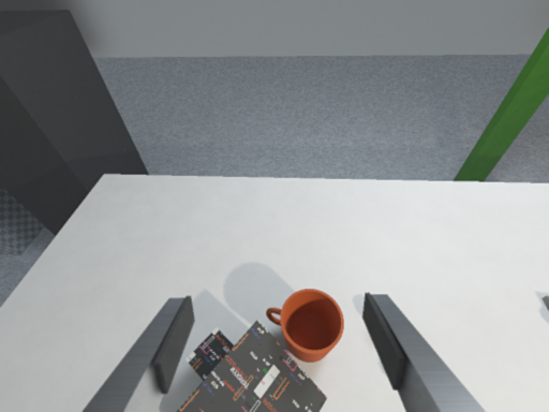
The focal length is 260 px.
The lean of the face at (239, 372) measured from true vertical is 61°.
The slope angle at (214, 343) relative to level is 0°.
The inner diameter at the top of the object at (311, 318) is 9 cm.
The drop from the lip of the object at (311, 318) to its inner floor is 8 cm.
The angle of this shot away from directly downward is 43°.
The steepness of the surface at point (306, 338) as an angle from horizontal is 0°.
